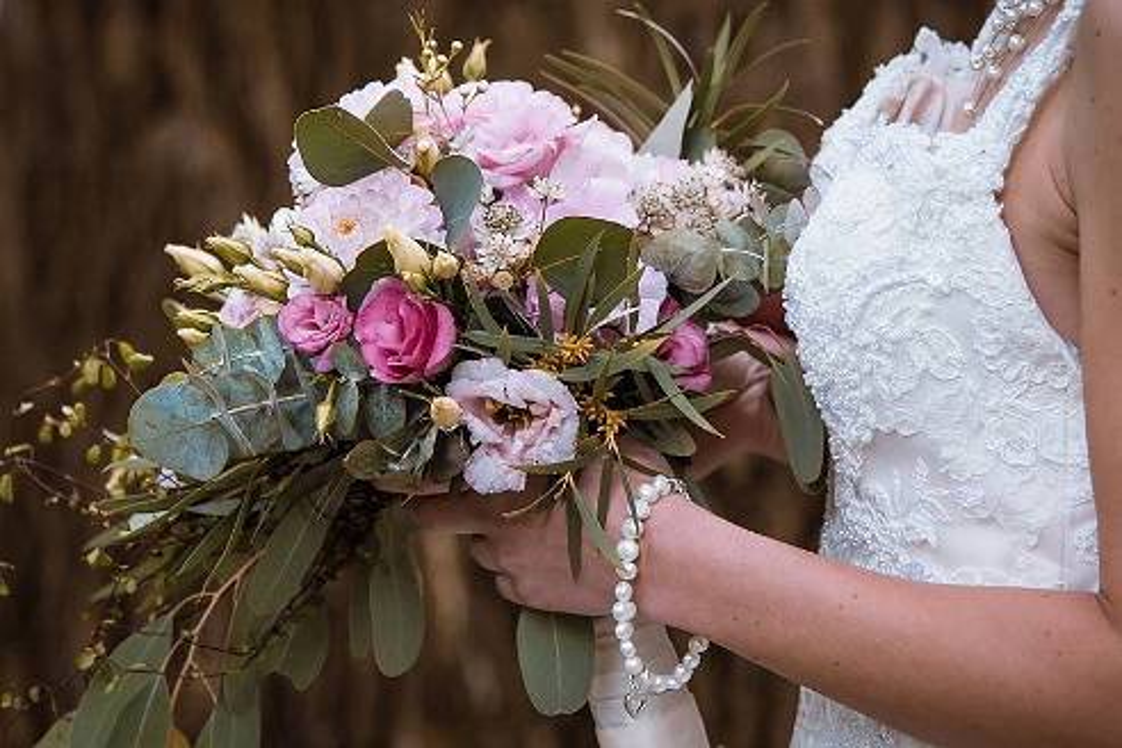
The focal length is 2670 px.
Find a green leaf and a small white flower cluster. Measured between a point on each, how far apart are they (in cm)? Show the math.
Green leaf: pixel (395, 596), depth ~ 116.8 cm
Small white flower cluster: pixel (698, 197), depth ~ 117.0 cm
Offset across the image ~ 22.0 cm
Depth offset = 117.0 - 116.8 = 0.2 cm
Total distance = sqrt(offset across the image**2 + depth offset**2) = sqrt(22.0**2 + 0.2**2) = 22.0 cm
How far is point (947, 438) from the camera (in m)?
1.105
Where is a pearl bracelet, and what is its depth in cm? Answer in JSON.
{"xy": [628, 607], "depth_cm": 109.3}
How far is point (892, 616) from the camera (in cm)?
103.8
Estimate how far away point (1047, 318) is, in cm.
106.3
